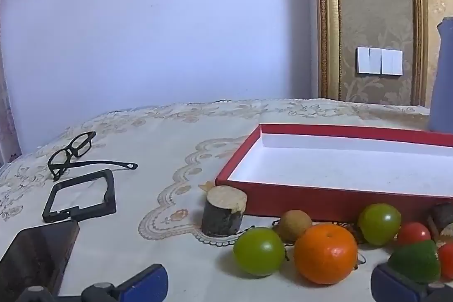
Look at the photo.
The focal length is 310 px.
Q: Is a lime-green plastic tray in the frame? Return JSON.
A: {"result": false}
Q: Give the pixel coordinates of a phone. Return JSON.
A: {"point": [22, 274]}
Q: What distance separates the red tray at column 361, row 168 from the camera, in mm? Return JSON.
A: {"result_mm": 368}
